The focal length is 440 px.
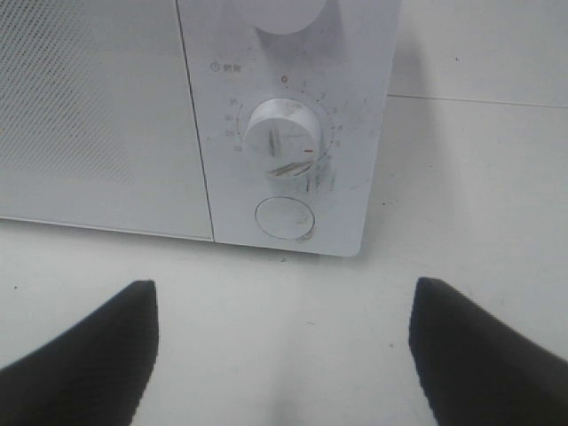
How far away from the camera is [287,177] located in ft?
0.730

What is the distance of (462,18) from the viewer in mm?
651

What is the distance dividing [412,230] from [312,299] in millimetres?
97

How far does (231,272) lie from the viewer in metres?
0.290

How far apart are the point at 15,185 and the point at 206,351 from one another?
0.158 metres

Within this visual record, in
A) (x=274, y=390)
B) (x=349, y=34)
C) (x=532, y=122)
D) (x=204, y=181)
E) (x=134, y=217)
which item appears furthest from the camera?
(x=532, y=122)

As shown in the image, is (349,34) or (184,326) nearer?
(349,34)

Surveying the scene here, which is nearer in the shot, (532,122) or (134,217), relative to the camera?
(134,217)

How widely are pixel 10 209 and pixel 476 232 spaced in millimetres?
321

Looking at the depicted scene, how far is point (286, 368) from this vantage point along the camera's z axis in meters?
0.241

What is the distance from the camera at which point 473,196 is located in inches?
13.90

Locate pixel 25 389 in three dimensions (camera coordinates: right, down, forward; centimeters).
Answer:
(-4.0, 3.0, 6.9)

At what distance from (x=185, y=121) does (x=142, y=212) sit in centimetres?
8.1

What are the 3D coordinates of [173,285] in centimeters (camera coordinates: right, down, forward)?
(-7.0, 5.6, 28.1)

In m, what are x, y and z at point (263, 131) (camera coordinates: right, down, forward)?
(-0.010, -0.030, 0.206)

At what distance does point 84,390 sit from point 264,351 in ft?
0.588

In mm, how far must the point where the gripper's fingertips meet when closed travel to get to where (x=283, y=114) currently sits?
107

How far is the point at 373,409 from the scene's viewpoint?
0.741 feet

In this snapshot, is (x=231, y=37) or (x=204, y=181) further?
(x=204, y=181)

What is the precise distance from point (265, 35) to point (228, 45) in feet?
0.058

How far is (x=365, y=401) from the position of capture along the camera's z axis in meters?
0.229

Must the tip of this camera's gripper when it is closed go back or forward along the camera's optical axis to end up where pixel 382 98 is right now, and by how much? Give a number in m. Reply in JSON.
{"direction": "forward", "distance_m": 0.084}

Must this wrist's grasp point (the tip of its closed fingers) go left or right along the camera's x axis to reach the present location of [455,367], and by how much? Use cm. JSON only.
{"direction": "right", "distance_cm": 3.7}

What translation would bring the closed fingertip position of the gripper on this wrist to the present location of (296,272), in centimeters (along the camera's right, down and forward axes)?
(0.8, 1.8, 17.1)

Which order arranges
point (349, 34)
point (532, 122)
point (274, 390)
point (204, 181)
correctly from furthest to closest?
point (532, 122), point (204, 181), point (274, 390), point (349, 34)

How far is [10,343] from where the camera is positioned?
0.249 m

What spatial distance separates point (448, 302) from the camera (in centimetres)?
10.1
